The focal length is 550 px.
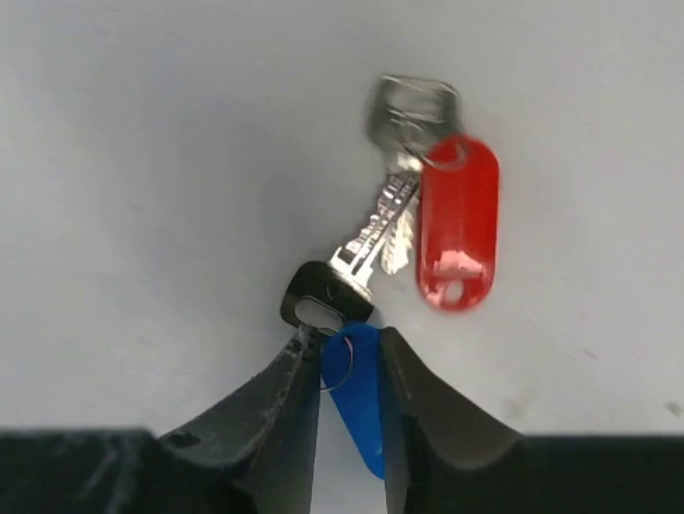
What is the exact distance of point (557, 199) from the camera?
158 millimetres

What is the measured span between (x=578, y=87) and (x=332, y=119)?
71 millimetres

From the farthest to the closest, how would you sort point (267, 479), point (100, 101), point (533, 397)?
point (533, 397) → point (100, 101) → point (267, 479)

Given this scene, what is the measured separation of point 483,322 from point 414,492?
0.10 m

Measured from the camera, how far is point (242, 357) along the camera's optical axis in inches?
5.97

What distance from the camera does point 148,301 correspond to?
147 millimetres

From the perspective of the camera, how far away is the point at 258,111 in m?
0.15

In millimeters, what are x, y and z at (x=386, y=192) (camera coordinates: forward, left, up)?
(152, -12, 18)

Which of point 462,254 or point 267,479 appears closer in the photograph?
point 267,479

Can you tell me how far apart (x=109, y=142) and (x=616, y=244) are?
0.15 m

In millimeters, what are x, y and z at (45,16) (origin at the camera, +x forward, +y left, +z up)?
(138, 74, 60)

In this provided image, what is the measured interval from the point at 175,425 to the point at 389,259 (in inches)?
2.98

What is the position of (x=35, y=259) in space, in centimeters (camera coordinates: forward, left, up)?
(14.3, 8.0, -0.1)

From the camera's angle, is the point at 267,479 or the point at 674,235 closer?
the point at 267,479

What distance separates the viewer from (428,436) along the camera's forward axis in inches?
2.96

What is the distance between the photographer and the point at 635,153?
0.16 meters

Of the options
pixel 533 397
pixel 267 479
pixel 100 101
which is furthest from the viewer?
pixel 533 397

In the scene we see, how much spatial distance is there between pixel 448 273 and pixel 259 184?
0.188 feet

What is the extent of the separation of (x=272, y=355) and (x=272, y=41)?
8.4 cm

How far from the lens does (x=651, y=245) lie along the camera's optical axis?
6.39 inches

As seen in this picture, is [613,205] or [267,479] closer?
[267,479]

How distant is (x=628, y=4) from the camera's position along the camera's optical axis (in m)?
0.15

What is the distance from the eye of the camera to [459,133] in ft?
0.50
